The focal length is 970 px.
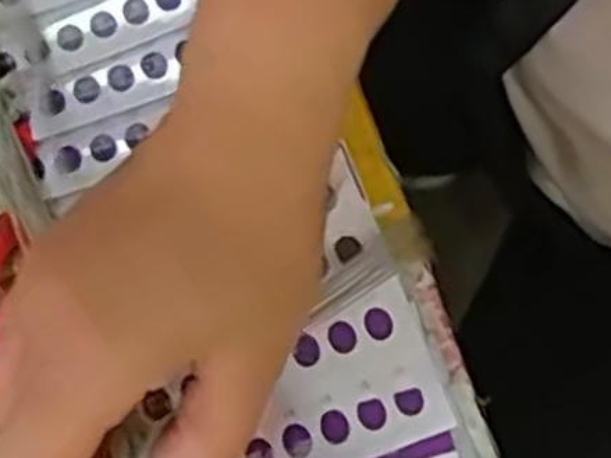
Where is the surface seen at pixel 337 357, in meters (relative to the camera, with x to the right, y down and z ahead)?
(0.011, 0.045, 0.339)

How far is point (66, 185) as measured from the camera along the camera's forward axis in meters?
0.360

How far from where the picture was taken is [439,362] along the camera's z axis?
338 millimetres

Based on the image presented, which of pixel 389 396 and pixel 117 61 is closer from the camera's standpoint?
pixel 389 396

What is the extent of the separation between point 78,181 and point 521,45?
0.614 feet

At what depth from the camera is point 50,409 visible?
25.0 cm

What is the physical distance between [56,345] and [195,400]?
0.042 m

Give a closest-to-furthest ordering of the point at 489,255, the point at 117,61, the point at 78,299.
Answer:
the point at 78,299 → the point at 117,61 → the point at 489,255

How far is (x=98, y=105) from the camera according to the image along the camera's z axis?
0.370 metres

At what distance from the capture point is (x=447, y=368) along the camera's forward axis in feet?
1.107

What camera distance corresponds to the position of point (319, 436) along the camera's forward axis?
1.084ft

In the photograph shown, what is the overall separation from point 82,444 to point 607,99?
0.773 ft

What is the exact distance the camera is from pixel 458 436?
33.0cm

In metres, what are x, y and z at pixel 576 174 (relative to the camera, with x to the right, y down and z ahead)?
(0.116, -0.023, 0.408)

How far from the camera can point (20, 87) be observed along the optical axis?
0.367m

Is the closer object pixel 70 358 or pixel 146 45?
pixel 70 358

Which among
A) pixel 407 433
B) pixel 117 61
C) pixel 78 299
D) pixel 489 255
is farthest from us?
pixel 489 255

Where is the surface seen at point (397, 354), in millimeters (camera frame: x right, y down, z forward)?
(32, 44, 338)

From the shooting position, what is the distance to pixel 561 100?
39.6 cm

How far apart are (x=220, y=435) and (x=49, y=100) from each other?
6.30 inches

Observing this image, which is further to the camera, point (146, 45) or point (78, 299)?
point (146, 45)

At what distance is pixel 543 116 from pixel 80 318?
9.46 inches

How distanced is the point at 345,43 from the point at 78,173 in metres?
0.126
